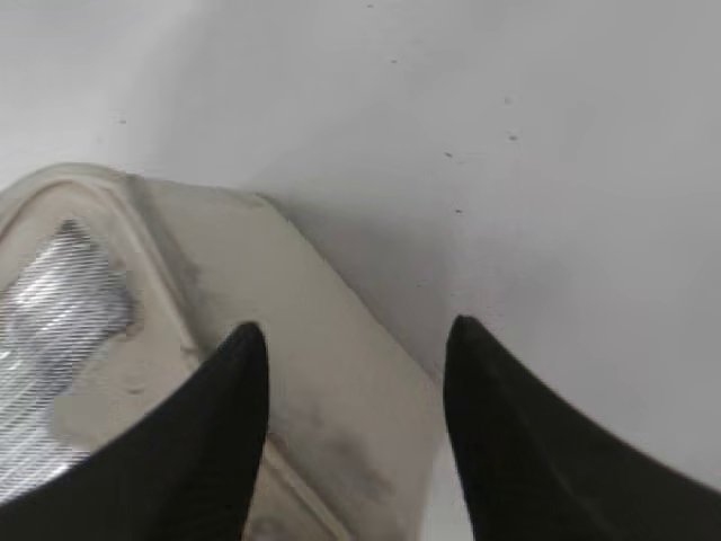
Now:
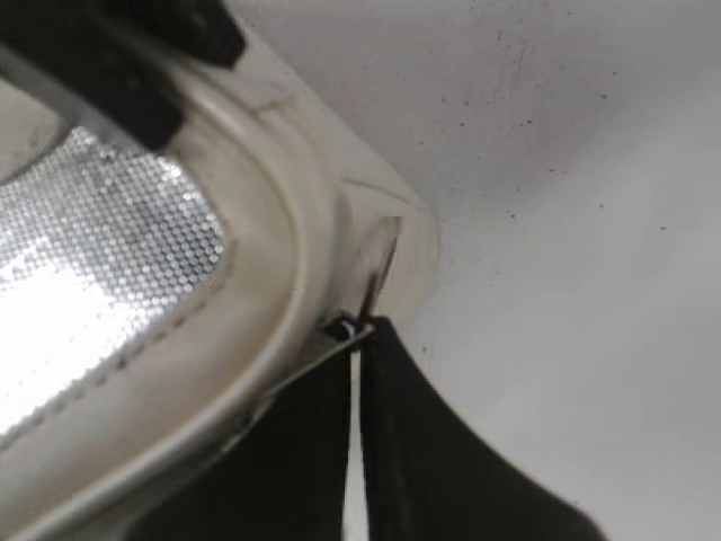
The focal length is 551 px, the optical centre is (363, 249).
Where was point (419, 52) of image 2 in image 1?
[452, 316]
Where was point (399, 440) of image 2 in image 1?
on the gripper
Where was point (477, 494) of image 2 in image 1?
on the gripper
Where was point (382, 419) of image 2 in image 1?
on the gripper
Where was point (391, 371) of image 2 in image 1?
on the gripper
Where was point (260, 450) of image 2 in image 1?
on the gripper
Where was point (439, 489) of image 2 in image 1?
on the gripper
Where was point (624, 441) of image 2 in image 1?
out of view
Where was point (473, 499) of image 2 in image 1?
on the gripper
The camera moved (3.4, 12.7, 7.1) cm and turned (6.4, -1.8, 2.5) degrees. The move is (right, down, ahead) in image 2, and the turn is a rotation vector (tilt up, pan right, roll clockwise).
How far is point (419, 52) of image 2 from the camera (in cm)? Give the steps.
Same point in image 1: (452, 316)
Lens distortion: small
Without the rotation = (452, 316) rotated by (-6.4, 1.8, -2.5) degrees = (476, 376)
Parallax in y = 376 − 52 = 324 px
Pixels from centre = 376 − 249 = 127 px
Depth = (focal length × move down − pixels from centre × move ahead) / parallax = (551 × 12.7 − 127 × 7.1) / 324 = (6997.7 − 901.7) / 324 = 6096 / 324 = 18.8 cm
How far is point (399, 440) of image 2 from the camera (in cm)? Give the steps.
Same point in image 1: it moves with the camera, so can't triangulate
Depth by eye ≈ 7.5 cm
